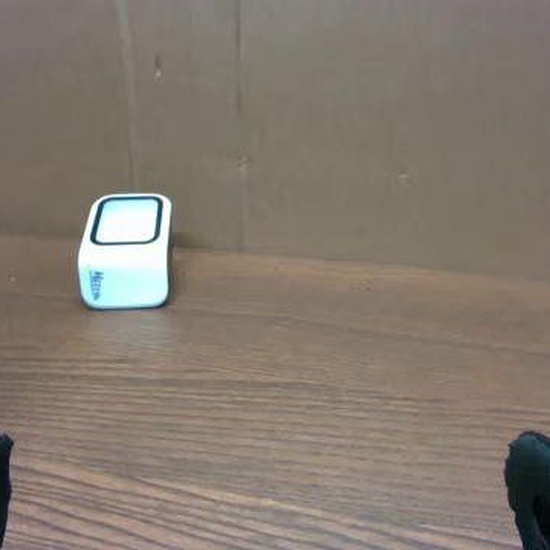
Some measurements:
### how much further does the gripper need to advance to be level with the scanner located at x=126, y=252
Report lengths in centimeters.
~39.1 centimeters

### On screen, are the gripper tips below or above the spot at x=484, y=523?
Above

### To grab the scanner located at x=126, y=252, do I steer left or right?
Left

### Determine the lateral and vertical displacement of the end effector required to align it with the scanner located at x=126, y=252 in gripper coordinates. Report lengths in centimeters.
Left: 14.9 centimeters, then down: 11.8 centimeters

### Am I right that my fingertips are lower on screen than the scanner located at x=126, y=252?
Yes

